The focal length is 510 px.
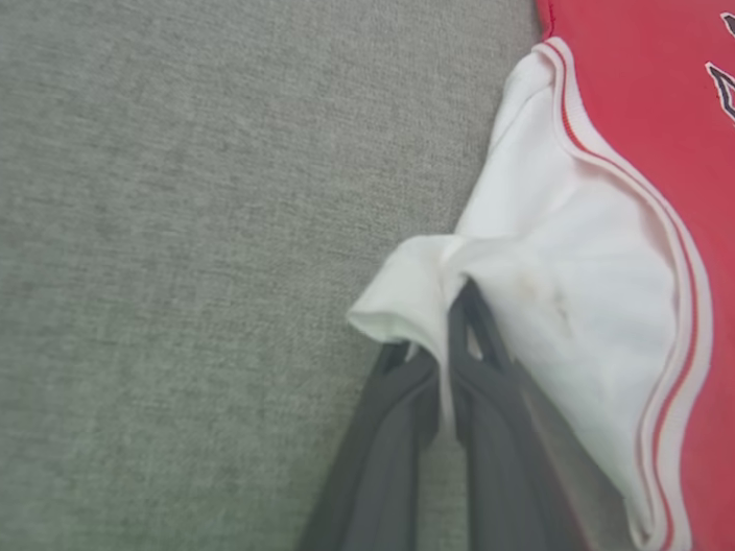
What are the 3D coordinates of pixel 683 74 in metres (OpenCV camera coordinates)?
(0.138, -0.089, 0.201)

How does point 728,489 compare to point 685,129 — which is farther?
point 685,129

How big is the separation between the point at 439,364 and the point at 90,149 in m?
0.10

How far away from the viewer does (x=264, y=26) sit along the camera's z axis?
15.6 cm

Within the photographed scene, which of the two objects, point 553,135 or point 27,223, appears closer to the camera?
point 27,223

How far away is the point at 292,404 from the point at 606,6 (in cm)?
21.4

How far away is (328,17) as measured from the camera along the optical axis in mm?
165

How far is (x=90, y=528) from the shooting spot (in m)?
0.10

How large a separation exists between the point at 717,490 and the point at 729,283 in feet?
0.21

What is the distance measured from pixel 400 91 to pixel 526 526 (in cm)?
13.3

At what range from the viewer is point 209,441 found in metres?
0.11

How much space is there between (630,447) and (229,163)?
0.12 meters

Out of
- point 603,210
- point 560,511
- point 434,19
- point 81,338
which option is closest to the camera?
point 560,511

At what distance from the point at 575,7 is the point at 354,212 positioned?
0.15m

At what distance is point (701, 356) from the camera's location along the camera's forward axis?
127 millimetres

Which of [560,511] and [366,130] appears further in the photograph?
[366,130]

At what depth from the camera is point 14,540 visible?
3.78 inches

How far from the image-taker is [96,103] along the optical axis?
13.1cm

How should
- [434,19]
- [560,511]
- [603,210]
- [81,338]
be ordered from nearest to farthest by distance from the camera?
[560,511] → [81,338] → [603,210] → [434,19]

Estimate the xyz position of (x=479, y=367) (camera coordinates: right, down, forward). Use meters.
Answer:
(0.017, 0.014, 0.076)

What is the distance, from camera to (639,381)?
0.391ft

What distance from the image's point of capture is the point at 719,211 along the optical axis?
0.532 ft

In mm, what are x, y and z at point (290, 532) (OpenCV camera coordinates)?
(-15, 50, 104)
